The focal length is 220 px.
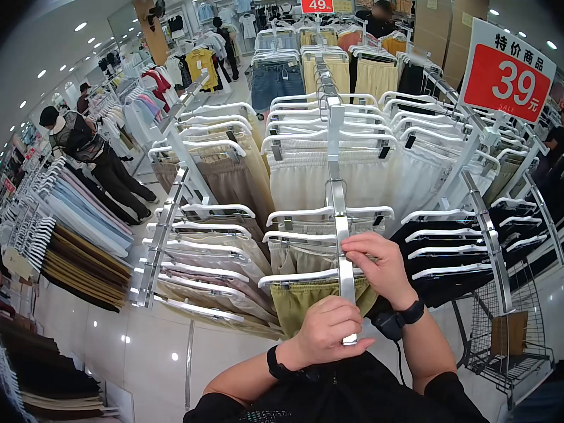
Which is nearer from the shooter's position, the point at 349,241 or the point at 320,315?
the point at 320,315

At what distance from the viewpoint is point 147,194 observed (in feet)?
6.779

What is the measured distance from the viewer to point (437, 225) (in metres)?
0.543

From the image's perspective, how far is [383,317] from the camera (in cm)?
32.0

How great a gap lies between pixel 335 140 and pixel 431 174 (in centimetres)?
36.4

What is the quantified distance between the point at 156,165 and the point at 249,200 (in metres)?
0.357

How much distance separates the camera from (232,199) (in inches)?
28.27

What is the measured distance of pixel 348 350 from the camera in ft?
0.855

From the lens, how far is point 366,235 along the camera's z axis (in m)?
0.353

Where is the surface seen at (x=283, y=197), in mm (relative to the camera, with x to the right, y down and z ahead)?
(6, -47, 708)

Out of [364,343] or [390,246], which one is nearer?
[364,343]

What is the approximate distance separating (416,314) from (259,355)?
309mm

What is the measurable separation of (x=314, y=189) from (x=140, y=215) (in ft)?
7.127

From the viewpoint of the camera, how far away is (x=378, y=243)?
33.5cm

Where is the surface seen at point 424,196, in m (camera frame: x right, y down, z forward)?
(0.501, -0.056, 0.641)

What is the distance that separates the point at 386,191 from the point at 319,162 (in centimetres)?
30.5

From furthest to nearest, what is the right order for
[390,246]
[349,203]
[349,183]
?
[349,203], [349,183], [390,246]

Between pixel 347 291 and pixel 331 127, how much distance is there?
31.9cm

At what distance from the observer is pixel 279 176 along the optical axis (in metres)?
0.622

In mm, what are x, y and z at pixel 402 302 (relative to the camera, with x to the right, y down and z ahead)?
(206, 155, 306)

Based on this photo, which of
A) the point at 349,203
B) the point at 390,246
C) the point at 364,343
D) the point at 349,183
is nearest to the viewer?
the point at 364,343

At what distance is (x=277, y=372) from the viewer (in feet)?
0.986
